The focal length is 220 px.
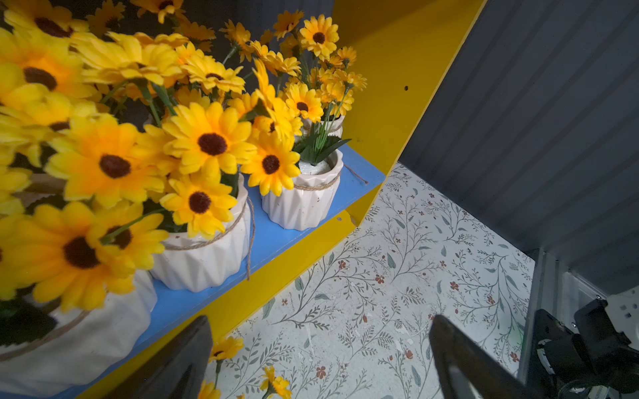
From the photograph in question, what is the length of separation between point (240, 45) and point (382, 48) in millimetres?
207

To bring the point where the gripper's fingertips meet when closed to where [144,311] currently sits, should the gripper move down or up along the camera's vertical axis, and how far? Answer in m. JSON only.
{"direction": "down", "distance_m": 0.027}

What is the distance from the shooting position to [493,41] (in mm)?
507

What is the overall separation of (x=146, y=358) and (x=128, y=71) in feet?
1.033

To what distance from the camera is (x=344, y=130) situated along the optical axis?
1.381ft

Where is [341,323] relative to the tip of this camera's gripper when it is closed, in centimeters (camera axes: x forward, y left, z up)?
(25.8, -3.5, -13.3)

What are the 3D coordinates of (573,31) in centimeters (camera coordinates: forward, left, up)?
(42.6, -48.4, 30.0)

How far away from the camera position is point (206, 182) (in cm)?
11.3

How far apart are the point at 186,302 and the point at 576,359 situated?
0.564 metres

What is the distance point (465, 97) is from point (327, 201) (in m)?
0.553

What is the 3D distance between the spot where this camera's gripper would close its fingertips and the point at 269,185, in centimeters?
8.3

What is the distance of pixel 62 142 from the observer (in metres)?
0.081

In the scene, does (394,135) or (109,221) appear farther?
(394,135)

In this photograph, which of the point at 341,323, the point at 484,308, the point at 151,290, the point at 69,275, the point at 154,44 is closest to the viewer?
the point at 69,275

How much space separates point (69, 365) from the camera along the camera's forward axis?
0.417ft

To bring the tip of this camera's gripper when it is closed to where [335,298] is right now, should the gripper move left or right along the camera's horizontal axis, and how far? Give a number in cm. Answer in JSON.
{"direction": "right", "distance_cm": 2.6}

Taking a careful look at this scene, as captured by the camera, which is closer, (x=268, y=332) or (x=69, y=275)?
(x=69, y=275)

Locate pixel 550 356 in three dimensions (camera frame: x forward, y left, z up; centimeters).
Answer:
(38.1, -39.5, -25.1)

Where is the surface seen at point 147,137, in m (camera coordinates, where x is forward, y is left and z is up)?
(0.106, 0.081, 0.027)

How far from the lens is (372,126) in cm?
37.7

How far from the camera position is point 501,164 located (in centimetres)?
58.2

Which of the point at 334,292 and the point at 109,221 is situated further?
the point at 334,292

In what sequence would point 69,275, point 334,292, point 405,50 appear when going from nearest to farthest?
point 69,275 < point 405,50 < point 334,292

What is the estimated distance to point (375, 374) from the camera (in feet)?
1.048

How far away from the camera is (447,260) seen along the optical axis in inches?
19.19

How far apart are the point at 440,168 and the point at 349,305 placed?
523 millimetres

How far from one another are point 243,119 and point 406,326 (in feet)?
1.307
